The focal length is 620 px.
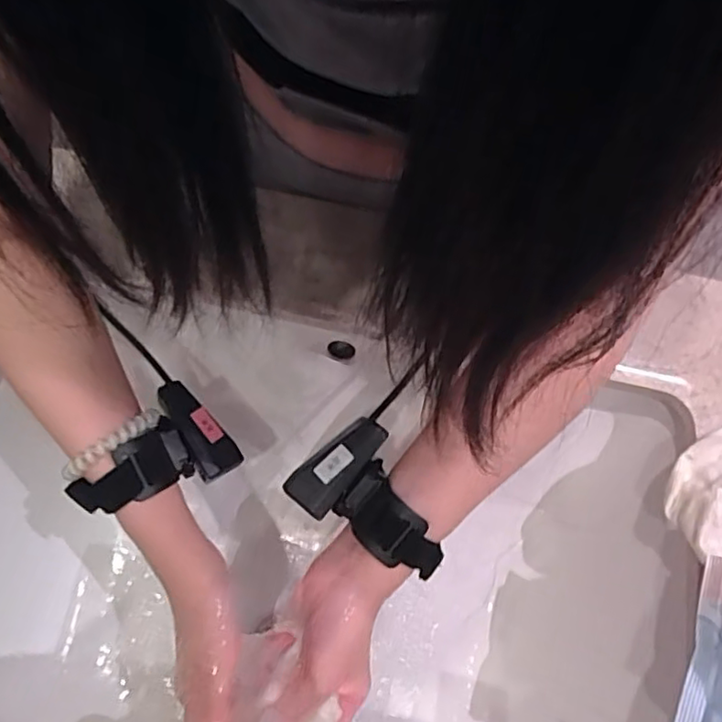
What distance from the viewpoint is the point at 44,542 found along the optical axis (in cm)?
49.8

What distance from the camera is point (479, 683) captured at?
0.502 m

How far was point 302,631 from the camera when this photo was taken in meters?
0.371

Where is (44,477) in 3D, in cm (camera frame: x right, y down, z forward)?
(-26.0, 9.7, 50.5)

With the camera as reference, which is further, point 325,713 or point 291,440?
point 291,440

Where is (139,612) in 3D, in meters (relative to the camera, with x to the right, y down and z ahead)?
(-0.186, 0.212, 0.507)

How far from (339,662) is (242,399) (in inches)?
9.91

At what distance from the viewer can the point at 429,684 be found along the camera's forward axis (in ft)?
1.662

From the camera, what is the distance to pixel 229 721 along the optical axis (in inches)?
13.52

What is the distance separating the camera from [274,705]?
0.360m

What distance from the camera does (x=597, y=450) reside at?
0.524 meters

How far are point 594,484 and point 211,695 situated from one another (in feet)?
1.125

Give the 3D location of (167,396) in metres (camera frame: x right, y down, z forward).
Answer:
(-0.128, 0.025, 0.410)

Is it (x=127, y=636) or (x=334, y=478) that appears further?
(x=127, y=636)

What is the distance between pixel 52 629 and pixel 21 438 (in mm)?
156

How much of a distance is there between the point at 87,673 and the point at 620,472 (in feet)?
1.527

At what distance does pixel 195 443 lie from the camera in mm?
405

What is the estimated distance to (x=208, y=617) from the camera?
35.9cm

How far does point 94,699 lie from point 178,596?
199 millimetres

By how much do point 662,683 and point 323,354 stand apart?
1.137 ft

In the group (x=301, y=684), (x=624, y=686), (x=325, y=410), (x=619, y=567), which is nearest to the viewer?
(x=301, y=684)

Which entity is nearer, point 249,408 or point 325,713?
point 325,713

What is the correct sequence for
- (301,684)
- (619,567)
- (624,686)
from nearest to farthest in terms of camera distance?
(301,684) → (624,686) → (619,567)
